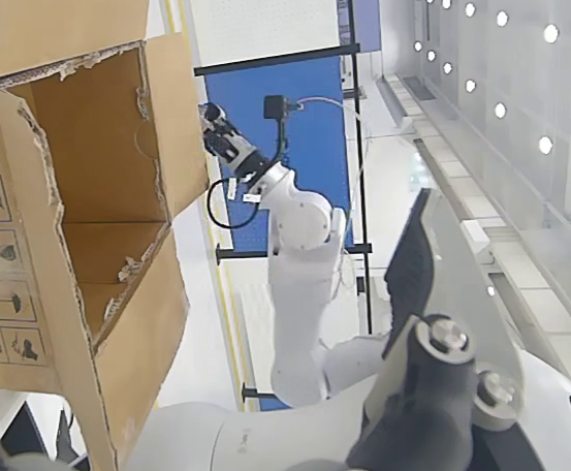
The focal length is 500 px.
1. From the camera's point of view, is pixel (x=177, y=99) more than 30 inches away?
No
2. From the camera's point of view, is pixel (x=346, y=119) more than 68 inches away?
Yes
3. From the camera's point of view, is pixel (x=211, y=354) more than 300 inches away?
No
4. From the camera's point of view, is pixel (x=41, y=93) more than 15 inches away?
Yes
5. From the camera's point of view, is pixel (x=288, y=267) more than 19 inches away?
Yes
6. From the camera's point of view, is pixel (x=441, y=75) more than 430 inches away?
No
